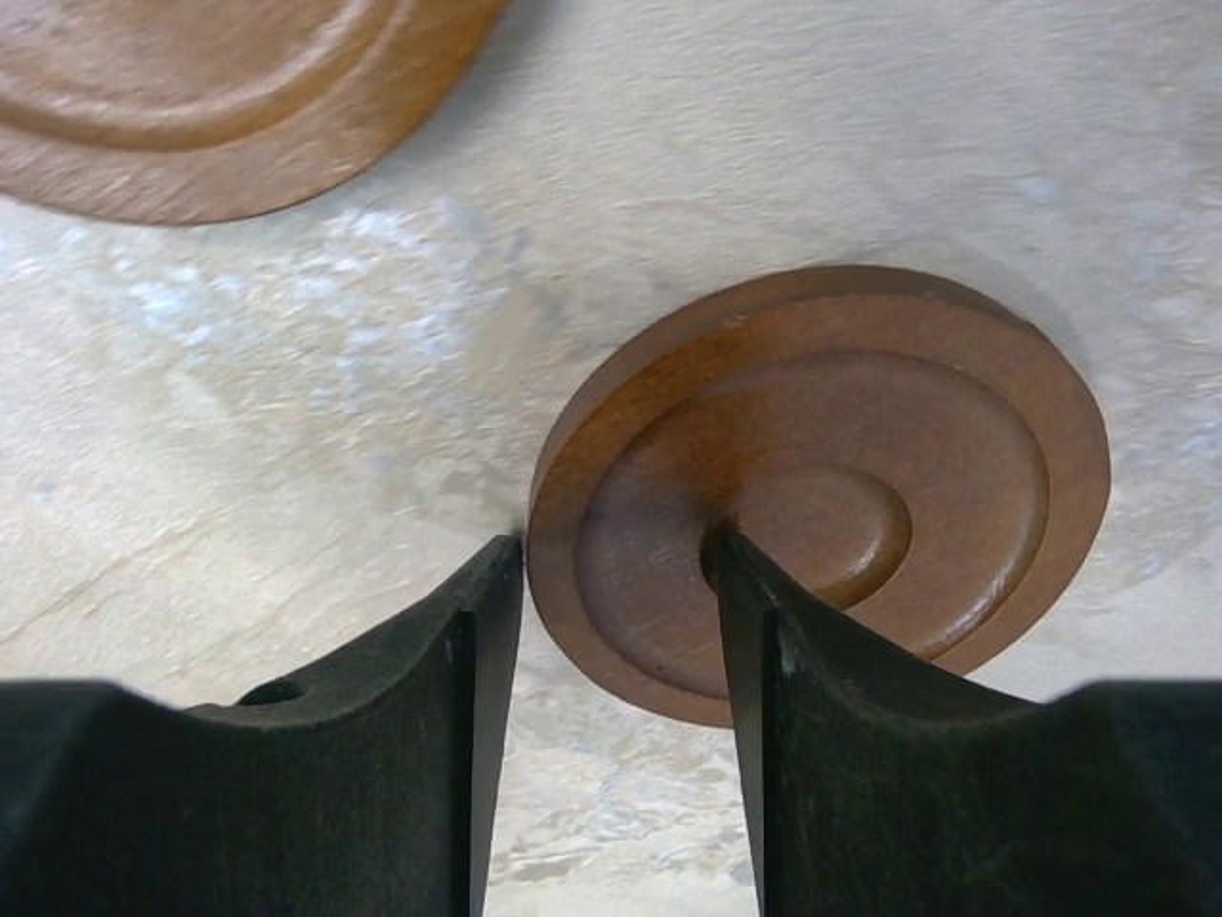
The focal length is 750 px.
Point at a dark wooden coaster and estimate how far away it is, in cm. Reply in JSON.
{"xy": [898, 438], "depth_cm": 13.3}
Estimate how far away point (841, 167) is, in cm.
11.1
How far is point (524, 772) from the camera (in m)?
0.203
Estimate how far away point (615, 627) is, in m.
0.161
